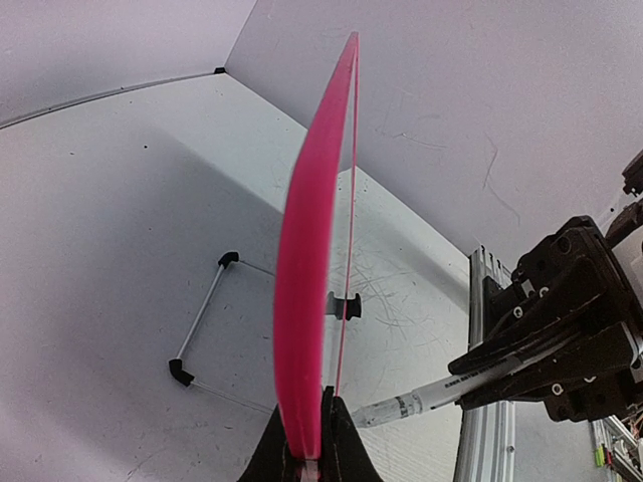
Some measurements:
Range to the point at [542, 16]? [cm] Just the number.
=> 46.5
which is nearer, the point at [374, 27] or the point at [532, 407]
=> point at [532, 407]
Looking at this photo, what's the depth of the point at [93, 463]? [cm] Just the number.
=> 17.3
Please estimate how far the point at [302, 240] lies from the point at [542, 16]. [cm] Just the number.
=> 74.3
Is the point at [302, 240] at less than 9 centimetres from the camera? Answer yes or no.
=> Yes
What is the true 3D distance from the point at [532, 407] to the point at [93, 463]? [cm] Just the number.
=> 63.5
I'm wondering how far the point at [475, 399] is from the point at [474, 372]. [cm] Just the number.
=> 1.1
